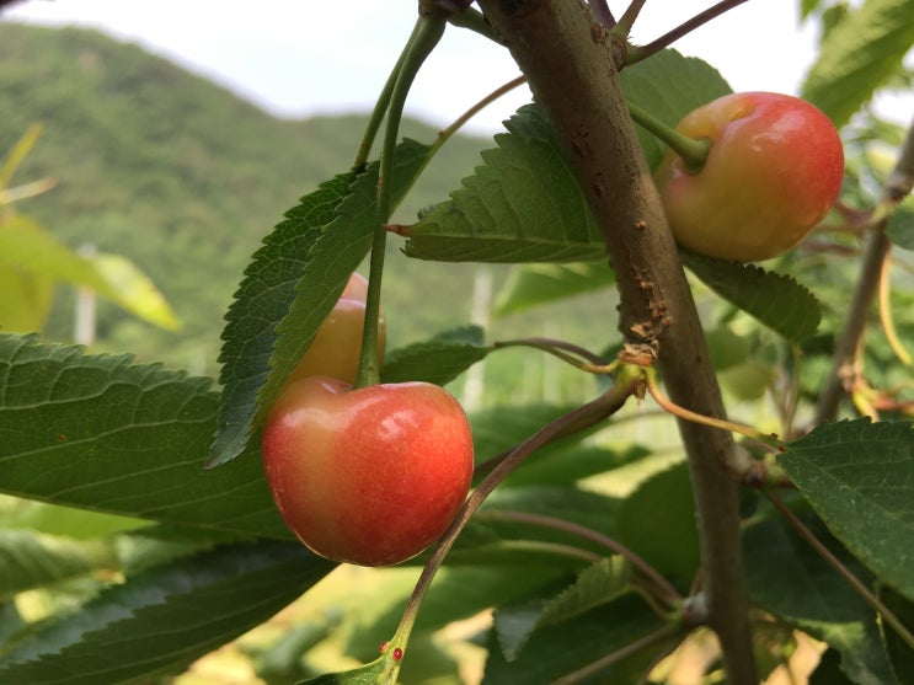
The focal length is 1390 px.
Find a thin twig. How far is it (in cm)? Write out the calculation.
Pixel: (591, 536)
Opposite edges: (487, 509), (682, 595)
Size in the image = sqrt((682 - 487)^2 + (595 - 509)^2) = 213 px
Real size: about 3.2 cm
Depth = focal length * real size / size in the image = 1390 * 3.2 / 213 = 20.9 cm
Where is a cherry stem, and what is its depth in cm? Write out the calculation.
Pixel: (384, 192)
Opposite edges: (358, 384), (421, 15)
Size in the image = sqrt((421 - 358)^2 + (384 - 15)^2) = 374 px
Real size: about 3.9 cm
Depth = focal length * real size / size in the image = 1390 * 3.9 / 374 = 14.5 cm
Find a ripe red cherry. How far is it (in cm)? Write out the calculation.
Pixel: (368, 467)
Opposite edges: (262, 453), (471, 477)
Size in the image = sqrt((471 - 262)^2 + (477 - 453)^2) = 210 px
Real size: about 2.1 cm
Depth = focal length * real size / size in the image = 1390 * 2.1 / 210 = 13.9 cm
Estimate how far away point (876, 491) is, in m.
0.147
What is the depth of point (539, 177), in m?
0.155
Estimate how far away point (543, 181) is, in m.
0.156
